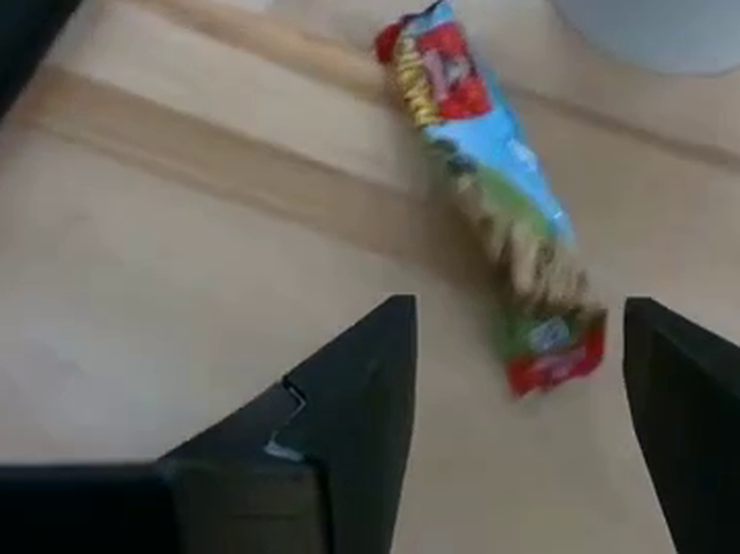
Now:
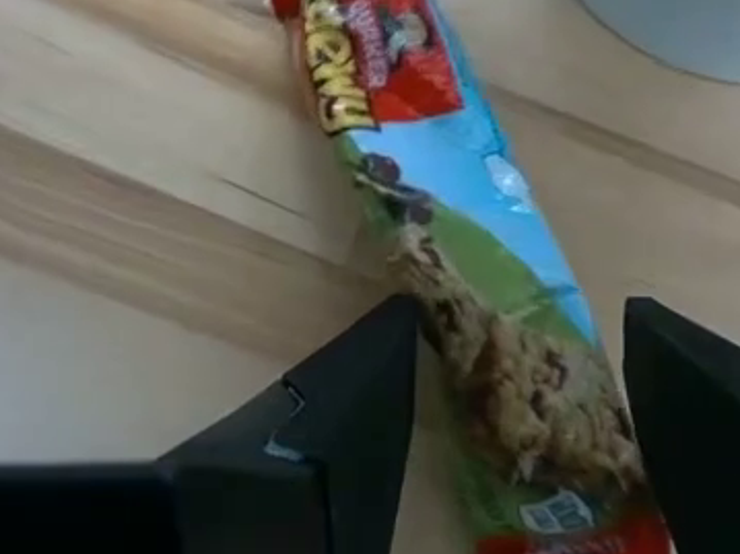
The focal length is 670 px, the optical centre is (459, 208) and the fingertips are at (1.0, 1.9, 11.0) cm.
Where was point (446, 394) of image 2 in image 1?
[486, 270]
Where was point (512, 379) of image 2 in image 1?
[523, 260]
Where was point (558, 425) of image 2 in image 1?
[549, 282]
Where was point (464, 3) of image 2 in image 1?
[497, 40]
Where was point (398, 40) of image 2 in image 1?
[455, 72]
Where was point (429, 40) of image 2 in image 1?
[472, 71]
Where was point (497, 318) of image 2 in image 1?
[515, 226]
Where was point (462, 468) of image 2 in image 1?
[499, 316]
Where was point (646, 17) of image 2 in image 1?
[615, 37]
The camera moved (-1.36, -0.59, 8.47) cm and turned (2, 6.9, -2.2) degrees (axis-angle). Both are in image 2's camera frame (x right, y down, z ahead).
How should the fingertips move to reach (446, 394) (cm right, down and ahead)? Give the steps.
Match in image 1: (486, 270)
Lens distortion: small
Corrected for the turn = (486, 270) rotated by (-2, -6.9, 2.2) degrees = (402, 293)
Shift in y = 293 − 394 = -101 px
Pixels from centre = 293 − 208 = 85 px
Depth = (focal length × move down − pixels from centre × move ahead) ÷ shift = (670 × (-0.59) − 85 × 8.47) ÷ (-101) = (-395.3 − 719.95) ÷ (-101) = -1115.25 ÷ (-101) = 11.0 cm
Right of the camera = (x − centre x) × depth ÷ focal length = (446 − 459) × 11.0 ÷ 670 = -0.2 cm
Down from the camera = (y − centre y) × depth ÷ focal length = (394 − 208) × 11.0 ÷ 670 = 3.1 cm
From the fingertips = (right, down, depth) − fingertips = (-0.2, 3.1, 11.0) − (1.0, 1.9, 11.0) = (-1.2, 1.2, 0.0) cm
Would the fingertips close on that exact spot? maybe
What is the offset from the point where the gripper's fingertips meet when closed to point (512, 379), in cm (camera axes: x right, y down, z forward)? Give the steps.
Match in image 1: (523, 260)
Lens distortion: small
Corrected for the turn = (523, 260) rotated by (-2, -6.9, 2.2) degrees = (440, 284)
Shift in y = 284 − 379 = -95 px
Pixels from centre = 284 − 208 = 76 px
Depth = (focal length × move down − pixels from centre × move ahead) ÷ shift = (670 × (-0.59) − 76 × 8.47) ÷ (-95) = (-395.3 − 643.72) ÷ (-95) = -1039.02 ÷ (-95) = 10.9 cm
Right of the camera = (x − centre x) × depth ÷ focal length = (512 − 459) × 10.9 ÷ 670 = 0.9 cm
Down from the camera = (y − centre y) × depth ÷ focal length = (379 − 208) × 10.9 ÷ 670 = 2.8 cm
From the fingertips = (right, down, depth) − fingertips = (0.9, 2.8, 10.9) − (1.0, 1.9, 11.0) = (-0.1, 0.9, -0.1) cm
Would the fingertips close on that exact spot? yes
